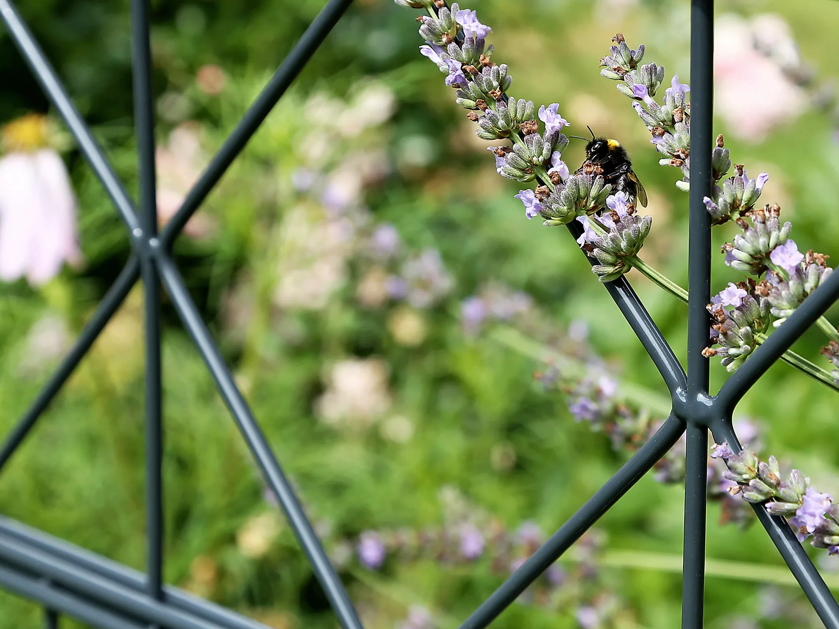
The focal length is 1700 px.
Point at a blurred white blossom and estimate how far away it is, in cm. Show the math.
Pixel: (749, 82)
Endpoints: (720, 16), (771, 129)
Span in the image = √((771 - 720)² + (129 - 16)²) = 124 px
True span ≈ 5.1 cm
Depth = focal length × true span / span in the image = 1700 × 5.1 / 124 = 69.9 cm
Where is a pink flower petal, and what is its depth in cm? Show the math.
Pixel: (35, 218)
Endpoints: (32, 284), (42, 148)
Span in the image = √((42 - 32)² + (284 - 148)²) = 136 px
True span ≈ 3.2 cm
Depth = focal length × true span / span in the image = 1700 × 3.2 / 136 = 40.0 cm
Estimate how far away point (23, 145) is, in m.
0.41
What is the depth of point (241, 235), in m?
0.49
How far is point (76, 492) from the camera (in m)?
0.49
